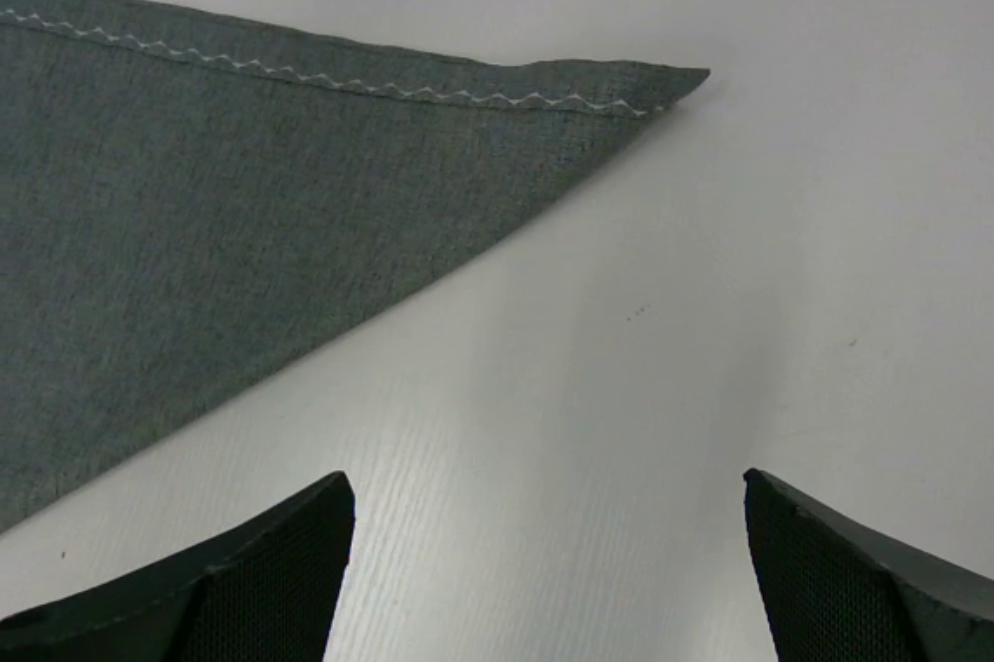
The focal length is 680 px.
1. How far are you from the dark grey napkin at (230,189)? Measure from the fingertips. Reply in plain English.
Straight-line range from the fingertips to the dark grey napkin: 13.1 inches.
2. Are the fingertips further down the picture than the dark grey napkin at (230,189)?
Yes.
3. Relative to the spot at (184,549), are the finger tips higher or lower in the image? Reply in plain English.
In the image, the finger tips appear higher than the spot at (184,549).
